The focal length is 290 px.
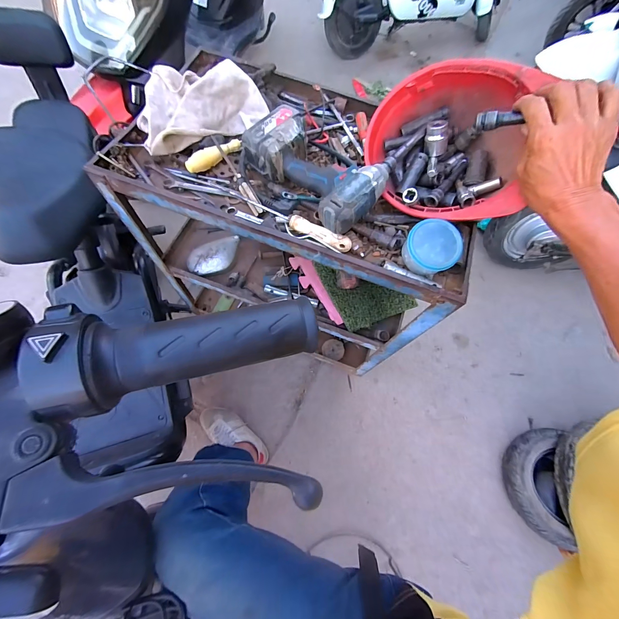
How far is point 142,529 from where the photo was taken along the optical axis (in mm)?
430

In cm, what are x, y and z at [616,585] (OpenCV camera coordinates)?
(20.5, 18.4, 19.4)

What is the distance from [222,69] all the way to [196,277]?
0.44 metres

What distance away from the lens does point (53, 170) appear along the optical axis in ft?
1.74

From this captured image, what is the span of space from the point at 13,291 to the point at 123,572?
122.1cm

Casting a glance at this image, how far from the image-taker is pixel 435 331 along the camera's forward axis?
1140mm

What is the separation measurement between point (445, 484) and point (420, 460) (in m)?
0.10

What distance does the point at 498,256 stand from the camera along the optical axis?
1.18 metres

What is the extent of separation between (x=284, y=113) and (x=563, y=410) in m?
1.33

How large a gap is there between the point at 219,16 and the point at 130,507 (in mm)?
1776

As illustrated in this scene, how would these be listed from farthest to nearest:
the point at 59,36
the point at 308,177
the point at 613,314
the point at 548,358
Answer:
the point at 548,358 → the point at 59,36 → the point at 308,177 → the point at 613,314

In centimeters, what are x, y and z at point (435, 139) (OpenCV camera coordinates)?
(20.8, -28.1, 48.1)

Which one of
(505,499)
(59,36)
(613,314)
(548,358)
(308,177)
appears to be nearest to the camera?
(613,314)

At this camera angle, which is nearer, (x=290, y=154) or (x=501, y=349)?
(x=290, y=154)

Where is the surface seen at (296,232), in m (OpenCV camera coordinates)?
(-0.023, -0.131, 0.493)

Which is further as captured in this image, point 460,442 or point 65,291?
point 460,442

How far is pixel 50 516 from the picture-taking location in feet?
0.39

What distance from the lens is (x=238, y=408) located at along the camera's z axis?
40.33 inches

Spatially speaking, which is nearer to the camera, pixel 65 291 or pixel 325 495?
pixel 65 291

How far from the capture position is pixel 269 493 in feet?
3.03

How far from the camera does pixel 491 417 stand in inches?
40.59

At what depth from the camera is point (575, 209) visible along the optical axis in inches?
12.87

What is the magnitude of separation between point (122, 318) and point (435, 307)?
0.80 m
